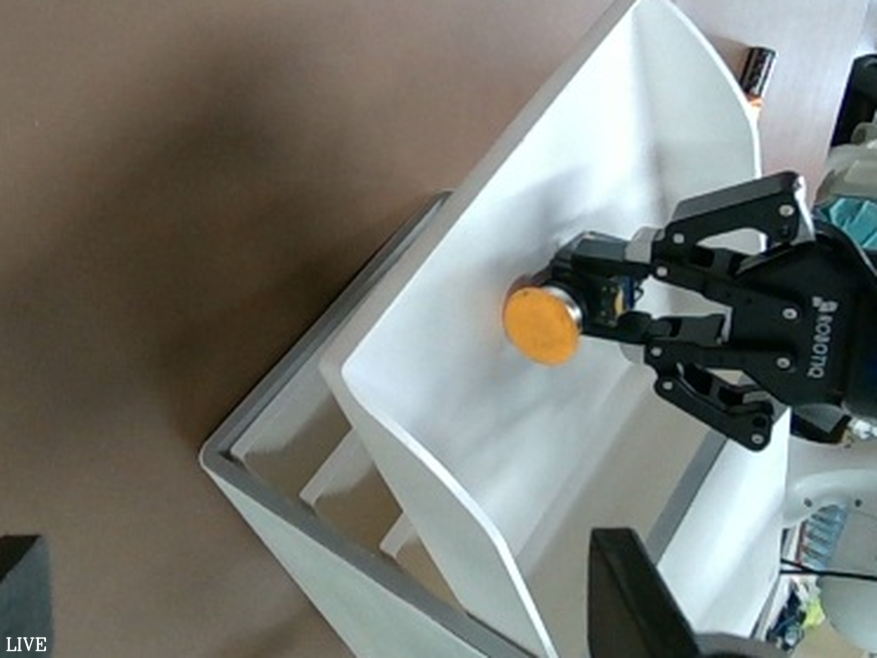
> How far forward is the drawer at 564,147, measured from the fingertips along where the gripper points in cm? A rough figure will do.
28 cm
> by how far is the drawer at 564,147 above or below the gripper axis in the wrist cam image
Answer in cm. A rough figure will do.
Up by 7 cm
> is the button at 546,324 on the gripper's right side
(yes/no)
Yes
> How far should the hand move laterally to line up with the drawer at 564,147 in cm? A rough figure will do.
Right by 10 cm
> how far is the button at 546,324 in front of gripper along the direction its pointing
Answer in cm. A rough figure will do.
26 cm
